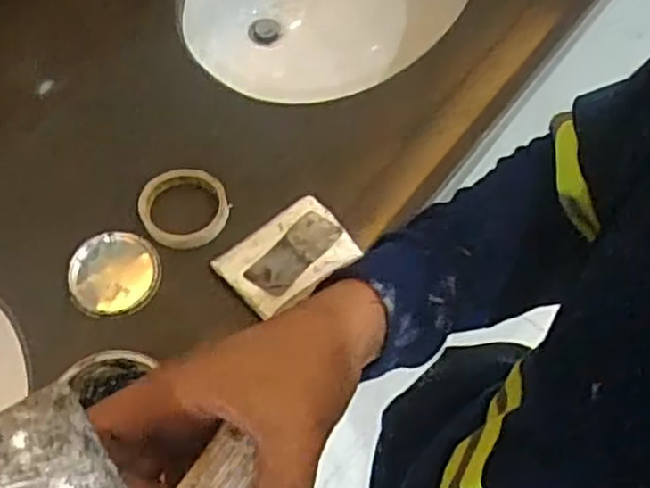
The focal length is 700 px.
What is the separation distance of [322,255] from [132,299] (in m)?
0.201

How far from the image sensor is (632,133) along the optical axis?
36.7cm

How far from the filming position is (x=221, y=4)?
1120mm

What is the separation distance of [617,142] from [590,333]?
99 mm

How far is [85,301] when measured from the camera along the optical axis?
0.708 m

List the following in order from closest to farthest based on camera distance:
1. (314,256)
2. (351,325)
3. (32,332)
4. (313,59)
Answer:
(351,325) < (314,256) < (32,332) < (313,59)

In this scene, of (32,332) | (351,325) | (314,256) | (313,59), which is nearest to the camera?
(351,325)

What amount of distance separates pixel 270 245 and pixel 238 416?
448 mm

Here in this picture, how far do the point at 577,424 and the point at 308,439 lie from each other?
0.493 ft

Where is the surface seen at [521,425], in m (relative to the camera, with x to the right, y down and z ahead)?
(0.100, 0.093, 0.362)

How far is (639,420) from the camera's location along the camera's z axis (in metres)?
0.347

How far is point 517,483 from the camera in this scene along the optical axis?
347 mm

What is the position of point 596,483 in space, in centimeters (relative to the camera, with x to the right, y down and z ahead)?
(12.9, 11.4, 34.0)

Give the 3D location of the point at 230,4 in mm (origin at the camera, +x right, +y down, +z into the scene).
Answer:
(-151, -381, 1125)

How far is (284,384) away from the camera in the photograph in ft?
0.978

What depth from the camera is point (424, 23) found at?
113.1cm

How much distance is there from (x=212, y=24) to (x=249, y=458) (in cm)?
96.0

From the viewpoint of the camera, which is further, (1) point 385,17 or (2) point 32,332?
(1) point 385,17

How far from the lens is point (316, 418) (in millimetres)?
293

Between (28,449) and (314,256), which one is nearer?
(28,449)

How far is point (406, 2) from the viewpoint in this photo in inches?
42.97

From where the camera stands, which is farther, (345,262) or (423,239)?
(345,262)
